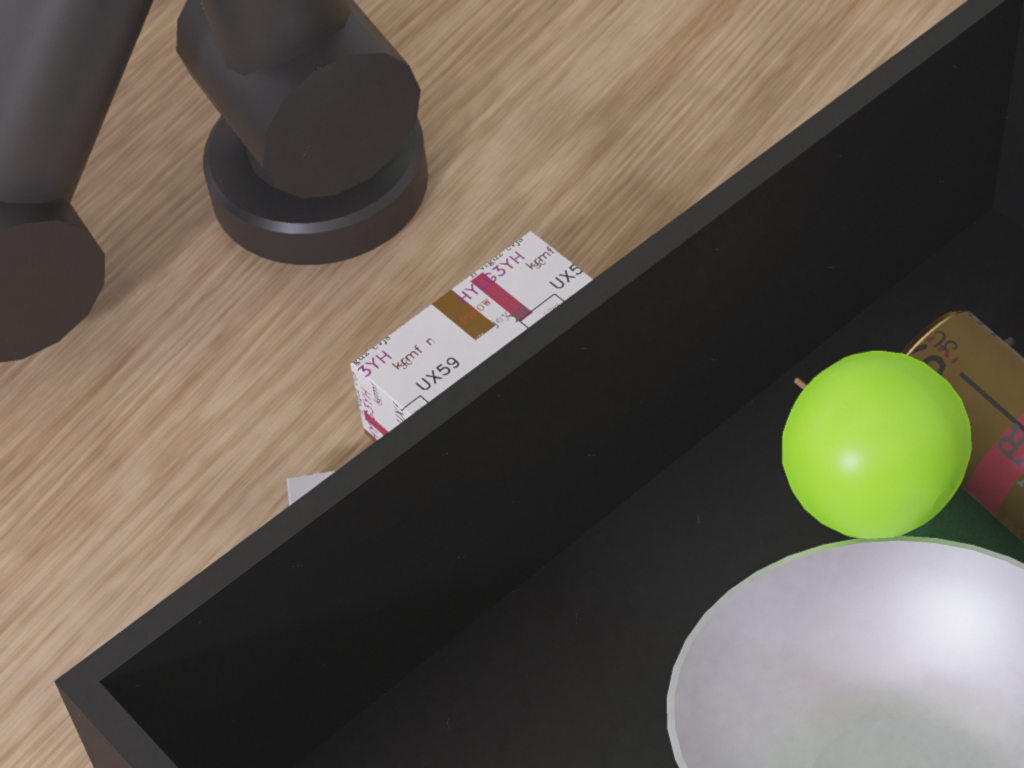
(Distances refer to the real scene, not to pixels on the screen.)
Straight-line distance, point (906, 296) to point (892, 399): 0.3 m.
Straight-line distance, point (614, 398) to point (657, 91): 0.3 m.
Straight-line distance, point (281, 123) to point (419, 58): 0.2 m.
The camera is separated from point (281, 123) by 1.2 m.
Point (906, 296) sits 1.2 m from the camera.
